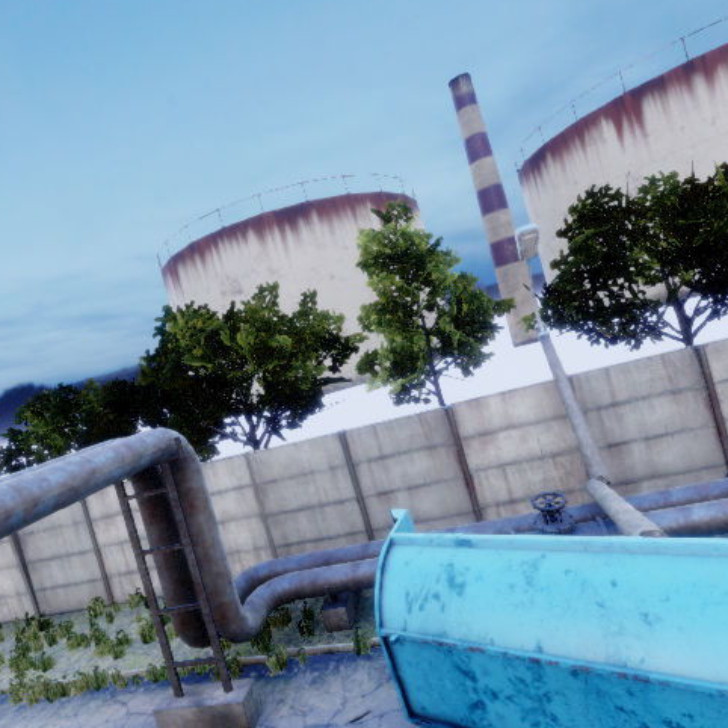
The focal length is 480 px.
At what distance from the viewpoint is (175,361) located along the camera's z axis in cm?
1453

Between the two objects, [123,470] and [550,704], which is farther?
[123,470]

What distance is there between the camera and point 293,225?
253 ft

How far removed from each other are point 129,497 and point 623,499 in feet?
30.3

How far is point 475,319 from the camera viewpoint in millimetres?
17044

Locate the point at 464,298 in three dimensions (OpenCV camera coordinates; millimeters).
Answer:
(3563, -2387, 18005)

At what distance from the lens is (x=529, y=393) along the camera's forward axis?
12477 millimetres

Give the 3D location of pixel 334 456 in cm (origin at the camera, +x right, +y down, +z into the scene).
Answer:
(-86, 254, 1315)

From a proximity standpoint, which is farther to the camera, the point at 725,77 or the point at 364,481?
the point at 725,77

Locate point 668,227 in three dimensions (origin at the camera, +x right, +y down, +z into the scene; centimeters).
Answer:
(839, -381, 1429)

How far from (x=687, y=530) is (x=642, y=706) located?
5289 millimetres

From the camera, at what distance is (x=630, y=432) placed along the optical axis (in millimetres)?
12245

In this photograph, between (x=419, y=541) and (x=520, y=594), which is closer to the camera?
(x=520, y=594)

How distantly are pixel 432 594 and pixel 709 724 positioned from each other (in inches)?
113

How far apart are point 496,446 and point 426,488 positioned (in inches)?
82.7

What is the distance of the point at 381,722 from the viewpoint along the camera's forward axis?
25.1ft

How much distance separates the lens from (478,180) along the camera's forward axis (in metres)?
69.6

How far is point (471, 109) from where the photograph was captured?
68815mm

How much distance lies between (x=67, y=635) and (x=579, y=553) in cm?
1454

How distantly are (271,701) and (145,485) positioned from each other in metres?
4.55

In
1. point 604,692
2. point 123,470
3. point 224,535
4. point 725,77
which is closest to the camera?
point 604,692

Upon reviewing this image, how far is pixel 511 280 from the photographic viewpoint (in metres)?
69.3

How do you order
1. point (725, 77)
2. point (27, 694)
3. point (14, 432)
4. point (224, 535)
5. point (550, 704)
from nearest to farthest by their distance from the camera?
1. point (550, 704)
2. point (27, 694)
3. point (224, 535)
4. point (14, 432)
5. point (725, 77)
